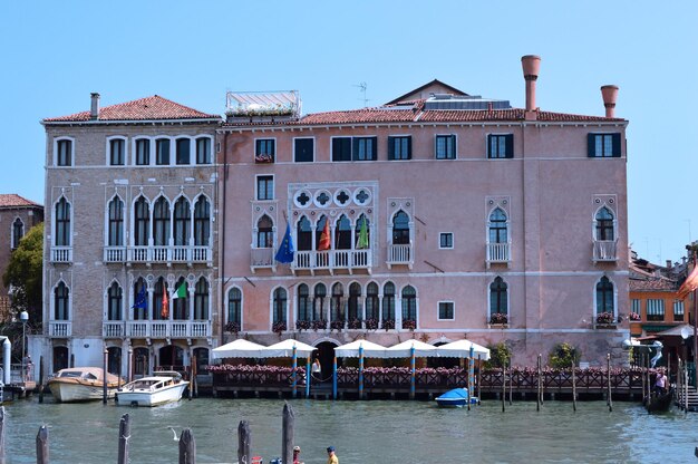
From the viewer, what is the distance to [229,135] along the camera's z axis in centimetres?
4925

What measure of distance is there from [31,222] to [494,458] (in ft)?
111

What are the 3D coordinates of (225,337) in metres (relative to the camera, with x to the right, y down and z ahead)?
(-4.53, 3.87, 48.81)

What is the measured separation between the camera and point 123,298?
1948 inches

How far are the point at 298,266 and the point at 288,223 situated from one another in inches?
63.4

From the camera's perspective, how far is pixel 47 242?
49.9 metres

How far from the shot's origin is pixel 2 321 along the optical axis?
56406 millimetres

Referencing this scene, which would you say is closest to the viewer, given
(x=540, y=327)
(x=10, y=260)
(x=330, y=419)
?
(x=330, y=419)

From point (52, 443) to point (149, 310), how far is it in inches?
668

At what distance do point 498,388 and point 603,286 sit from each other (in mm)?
5604

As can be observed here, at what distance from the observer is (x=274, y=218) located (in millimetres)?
48688

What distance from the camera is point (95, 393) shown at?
44938 mm

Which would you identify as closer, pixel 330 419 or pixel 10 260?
pixel 330 419

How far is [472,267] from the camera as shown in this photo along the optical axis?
4725 centimetres

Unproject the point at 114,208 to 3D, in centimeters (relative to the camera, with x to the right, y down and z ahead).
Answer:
(-878, -90, 4969)

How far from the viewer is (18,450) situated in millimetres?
31219

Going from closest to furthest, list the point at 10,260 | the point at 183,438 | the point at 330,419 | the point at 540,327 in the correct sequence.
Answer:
the point at 183,438 < the point at 330,419 < the point at 540,327 < the point at 10,260

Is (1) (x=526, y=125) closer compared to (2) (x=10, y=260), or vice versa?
(1) (x=526, y=125)

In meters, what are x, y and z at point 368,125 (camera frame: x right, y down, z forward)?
(0.70, -3.84, 47.91)

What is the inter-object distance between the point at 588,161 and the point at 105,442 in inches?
855

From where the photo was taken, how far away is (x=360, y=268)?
4753 cm

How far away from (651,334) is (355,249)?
22.5 meters

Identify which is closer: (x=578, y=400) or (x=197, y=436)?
(x=197, y=436)
